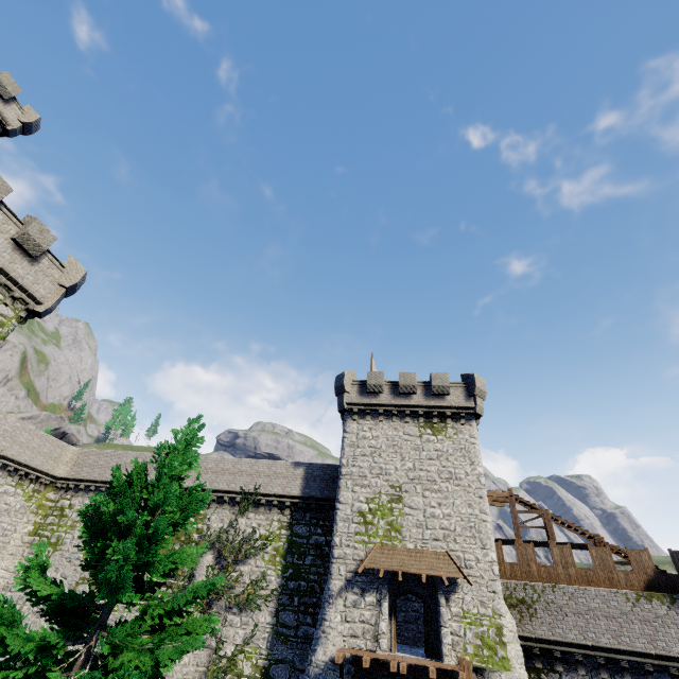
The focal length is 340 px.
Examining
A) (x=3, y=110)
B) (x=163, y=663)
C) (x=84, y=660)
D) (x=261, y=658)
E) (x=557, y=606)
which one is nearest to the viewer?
(x=163, y=663)

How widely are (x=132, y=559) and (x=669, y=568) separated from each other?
116 metres

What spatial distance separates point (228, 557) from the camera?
78.4 feet

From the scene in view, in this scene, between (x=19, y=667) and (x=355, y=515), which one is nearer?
(x=19, y=667)

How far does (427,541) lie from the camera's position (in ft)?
68.4

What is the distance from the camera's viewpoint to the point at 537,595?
1997 cm

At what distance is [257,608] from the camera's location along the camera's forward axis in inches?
865

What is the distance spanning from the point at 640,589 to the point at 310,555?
19483 mm

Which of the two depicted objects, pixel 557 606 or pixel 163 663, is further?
pixel 557 606

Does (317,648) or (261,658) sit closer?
(317,648)

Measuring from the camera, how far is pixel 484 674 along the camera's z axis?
17.2 metres

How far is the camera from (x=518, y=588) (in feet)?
67.2

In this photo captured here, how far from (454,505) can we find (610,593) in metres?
8.94

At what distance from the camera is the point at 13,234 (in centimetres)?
1830

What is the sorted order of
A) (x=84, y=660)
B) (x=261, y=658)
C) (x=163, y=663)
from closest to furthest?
(x=163, y=663)
(x=84, y=660)
(x=261, y=658)

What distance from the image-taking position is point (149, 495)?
7.93m

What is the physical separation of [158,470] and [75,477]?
28.5 meters

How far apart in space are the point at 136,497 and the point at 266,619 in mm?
20276

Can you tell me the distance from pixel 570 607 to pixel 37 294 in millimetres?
35241

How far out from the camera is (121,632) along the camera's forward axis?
651cm

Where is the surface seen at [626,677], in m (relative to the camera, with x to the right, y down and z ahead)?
(14.54, 17.12, 17.20)

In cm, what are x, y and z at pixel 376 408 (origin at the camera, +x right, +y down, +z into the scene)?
(284, 539, 2631)

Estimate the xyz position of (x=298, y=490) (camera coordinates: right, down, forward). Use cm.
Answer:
(-313, 1159, 2603)
